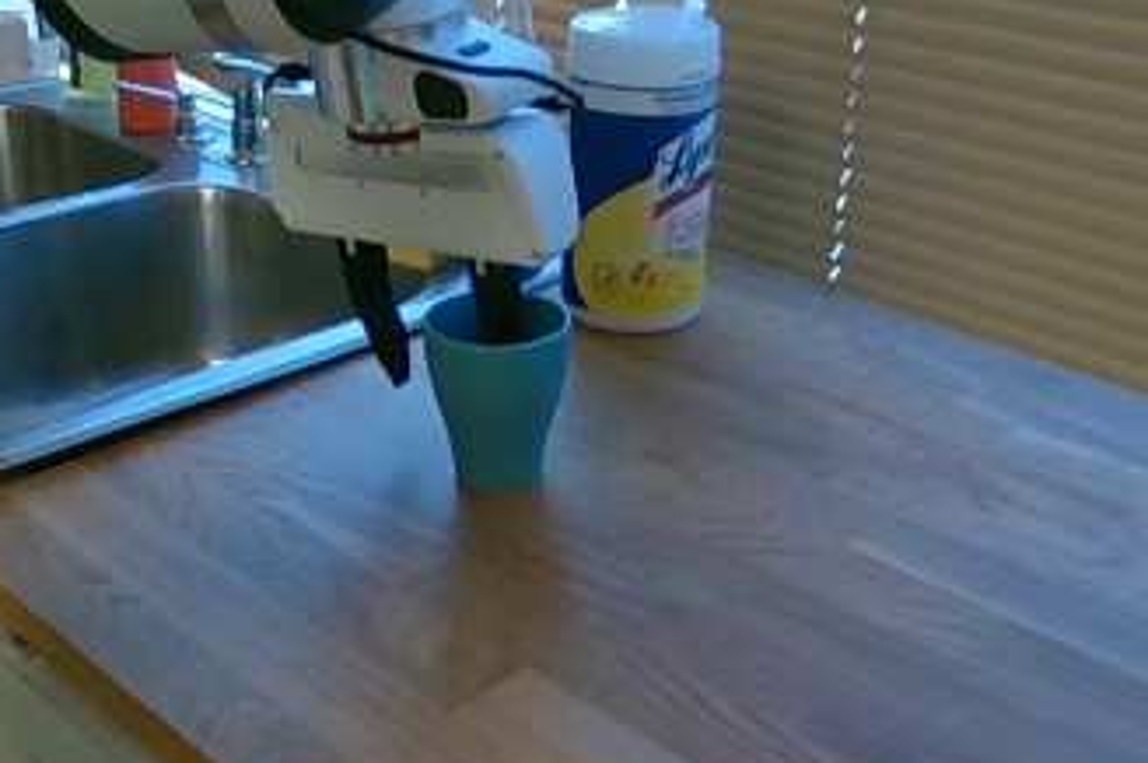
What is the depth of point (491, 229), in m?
0.73
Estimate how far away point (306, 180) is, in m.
0.79
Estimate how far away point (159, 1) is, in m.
0.62
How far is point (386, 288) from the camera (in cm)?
82.5
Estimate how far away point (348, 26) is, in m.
0.62
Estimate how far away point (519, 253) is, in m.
0.72
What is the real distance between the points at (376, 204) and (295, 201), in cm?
6.4
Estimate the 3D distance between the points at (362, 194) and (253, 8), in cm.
17.8
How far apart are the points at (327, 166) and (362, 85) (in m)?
0.09
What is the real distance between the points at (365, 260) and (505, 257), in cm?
10.6
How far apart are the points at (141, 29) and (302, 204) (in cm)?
17.9
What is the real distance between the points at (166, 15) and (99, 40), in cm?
5.2
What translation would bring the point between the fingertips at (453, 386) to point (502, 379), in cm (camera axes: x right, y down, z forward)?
3.0, 0.0, -4.3
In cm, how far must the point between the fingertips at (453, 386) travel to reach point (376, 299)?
6.9
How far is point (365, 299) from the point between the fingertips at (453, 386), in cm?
7.3
